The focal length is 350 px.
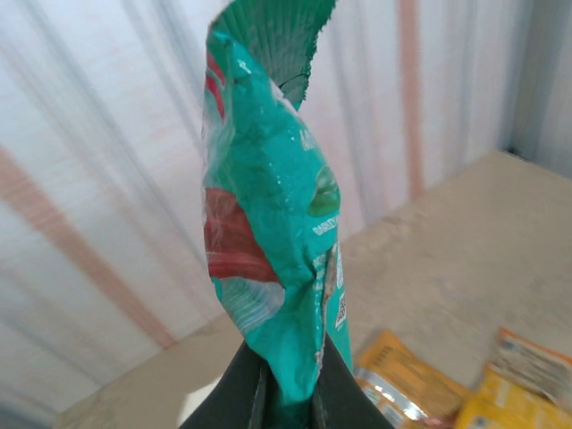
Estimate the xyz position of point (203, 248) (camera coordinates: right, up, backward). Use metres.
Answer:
(-0.137, -0.062, -0.606)

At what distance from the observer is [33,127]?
1.344ft

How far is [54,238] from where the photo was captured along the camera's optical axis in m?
0.48

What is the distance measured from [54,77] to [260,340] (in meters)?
0.46

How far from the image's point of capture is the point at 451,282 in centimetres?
61.6

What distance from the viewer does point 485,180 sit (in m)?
0.77

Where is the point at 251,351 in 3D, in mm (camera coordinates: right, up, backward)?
(-6, -27, -67)

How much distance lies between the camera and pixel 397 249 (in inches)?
27.66

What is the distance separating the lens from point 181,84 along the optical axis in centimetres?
45.9

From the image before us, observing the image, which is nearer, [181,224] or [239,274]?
[239,274]

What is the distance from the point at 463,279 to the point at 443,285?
36mm

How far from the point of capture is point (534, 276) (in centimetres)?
58.1

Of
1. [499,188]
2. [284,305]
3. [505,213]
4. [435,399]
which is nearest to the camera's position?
[284,305]

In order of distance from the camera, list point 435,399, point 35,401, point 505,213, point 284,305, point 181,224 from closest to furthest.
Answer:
1. point 284,305
2. point 435,399
3. point 181,224
4. point 35,401
5. point 505,213

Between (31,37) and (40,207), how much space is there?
0.21 m

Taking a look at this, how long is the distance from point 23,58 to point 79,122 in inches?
3.26

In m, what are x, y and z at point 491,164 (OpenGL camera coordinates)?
(0.485, 0.112, -0.803)

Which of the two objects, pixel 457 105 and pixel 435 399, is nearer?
pixel 435 399

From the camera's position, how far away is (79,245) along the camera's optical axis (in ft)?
1.66

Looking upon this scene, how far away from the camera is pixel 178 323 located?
0.67 meters

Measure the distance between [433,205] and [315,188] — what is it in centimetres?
77.1

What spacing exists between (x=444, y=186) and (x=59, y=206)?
0.75 m

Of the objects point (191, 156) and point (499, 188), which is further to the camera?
point (499, 188)
